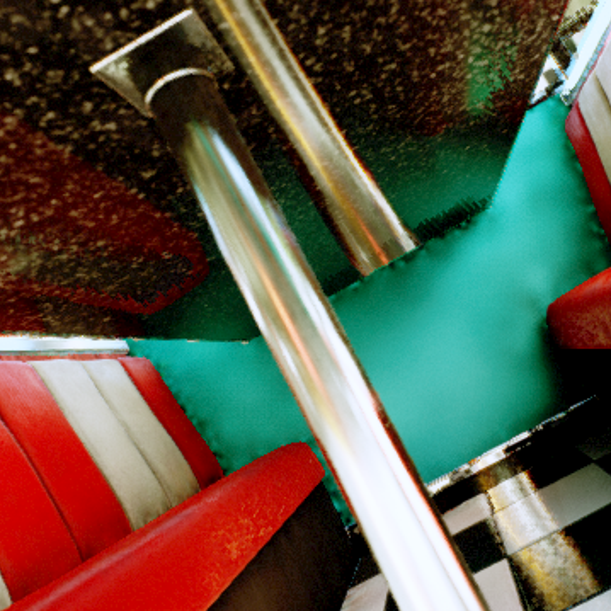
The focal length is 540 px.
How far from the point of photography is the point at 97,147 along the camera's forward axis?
597 mm

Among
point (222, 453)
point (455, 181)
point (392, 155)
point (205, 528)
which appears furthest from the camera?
point (222, 453)

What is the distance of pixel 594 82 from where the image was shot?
147 centimetres

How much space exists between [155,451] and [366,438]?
1.45 metres

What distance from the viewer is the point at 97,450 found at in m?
1.54

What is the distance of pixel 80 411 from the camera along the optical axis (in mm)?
1592

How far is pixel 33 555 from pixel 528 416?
1.46m

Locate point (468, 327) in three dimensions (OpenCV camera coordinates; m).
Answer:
(0.59, 0.08, 1.88)

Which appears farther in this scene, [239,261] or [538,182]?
[538,182]

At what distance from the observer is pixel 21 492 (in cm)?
123

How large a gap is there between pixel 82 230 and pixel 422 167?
27.4 inches

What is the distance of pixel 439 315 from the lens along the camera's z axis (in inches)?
75.3

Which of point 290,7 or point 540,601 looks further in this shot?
point 540,601

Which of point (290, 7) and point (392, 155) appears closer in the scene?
point (290, 7)

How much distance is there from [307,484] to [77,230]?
1.17 metres

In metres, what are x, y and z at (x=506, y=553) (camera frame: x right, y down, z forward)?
(0.48, 0.59, 1.27)

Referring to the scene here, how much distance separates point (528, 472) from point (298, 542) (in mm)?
801

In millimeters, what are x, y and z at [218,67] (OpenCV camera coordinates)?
(-84, -240, 550)

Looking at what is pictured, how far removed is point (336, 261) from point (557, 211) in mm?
883

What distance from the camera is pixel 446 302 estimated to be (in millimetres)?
1911

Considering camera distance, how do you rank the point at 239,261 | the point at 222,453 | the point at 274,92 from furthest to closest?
the point at 222,453 > the point at 274,92 > the point at 239,261

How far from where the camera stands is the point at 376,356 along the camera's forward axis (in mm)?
1957

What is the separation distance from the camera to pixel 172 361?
2143 millimetres
